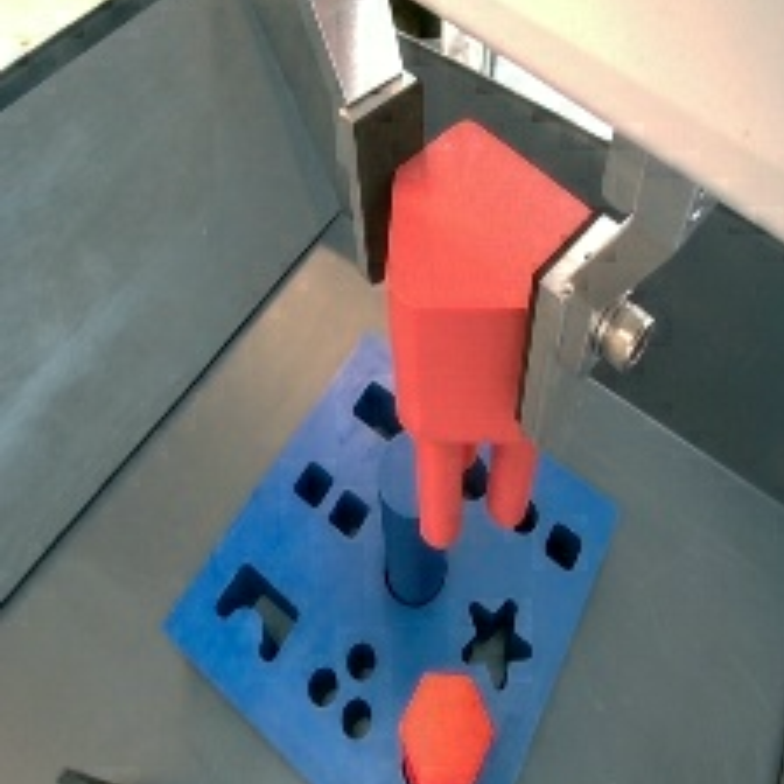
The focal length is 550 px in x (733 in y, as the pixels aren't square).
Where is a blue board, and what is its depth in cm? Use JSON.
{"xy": [295, 617], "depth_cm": 38.7}
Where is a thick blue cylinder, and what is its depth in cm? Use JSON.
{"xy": [414, 572], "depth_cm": 33.1}
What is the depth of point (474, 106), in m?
0.46
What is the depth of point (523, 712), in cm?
34.1
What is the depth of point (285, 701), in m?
0.34
